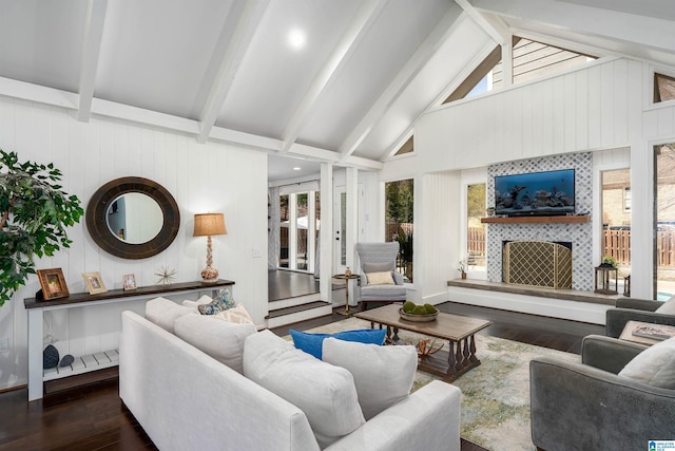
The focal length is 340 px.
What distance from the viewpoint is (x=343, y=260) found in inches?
263

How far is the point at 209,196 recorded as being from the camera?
4293 millimetres

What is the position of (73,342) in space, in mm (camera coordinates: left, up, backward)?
(2566, -1137, -3336)

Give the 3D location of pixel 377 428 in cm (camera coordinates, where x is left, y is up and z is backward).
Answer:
(-15, -77, -131)

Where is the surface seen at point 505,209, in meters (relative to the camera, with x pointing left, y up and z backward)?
(-2.84, 0.27, -5.81)

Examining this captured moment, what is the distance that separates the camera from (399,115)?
5840mm

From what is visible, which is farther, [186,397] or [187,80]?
[187,80]

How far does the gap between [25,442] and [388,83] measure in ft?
17.0

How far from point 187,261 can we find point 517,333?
13.8 ft

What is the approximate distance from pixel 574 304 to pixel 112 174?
20.0 ft

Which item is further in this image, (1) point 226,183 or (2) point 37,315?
(1) point 226,183

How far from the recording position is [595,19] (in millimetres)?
3326

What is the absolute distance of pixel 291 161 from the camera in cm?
620

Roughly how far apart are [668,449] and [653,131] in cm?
394

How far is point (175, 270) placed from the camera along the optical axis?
402cm

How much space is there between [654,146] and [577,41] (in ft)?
5.57

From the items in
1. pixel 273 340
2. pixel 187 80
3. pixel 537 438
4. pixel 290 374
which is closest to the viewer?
pixel 290 374

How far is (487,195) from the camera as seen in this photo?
617 cm

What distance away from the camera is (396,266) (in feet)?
20.2

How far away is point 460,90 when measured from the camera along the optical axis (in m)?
5.80

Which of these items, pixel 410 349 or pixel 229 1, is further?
pixel 229 1

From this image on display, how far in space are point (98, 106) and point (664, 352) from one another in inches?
181

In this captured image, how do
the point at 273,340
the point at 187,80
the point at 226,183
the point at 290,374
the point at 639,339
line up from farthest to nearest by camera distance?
the point at 226,183, the point at 187,80, the point at 639,339, the point at 273,340, the point at 290,374
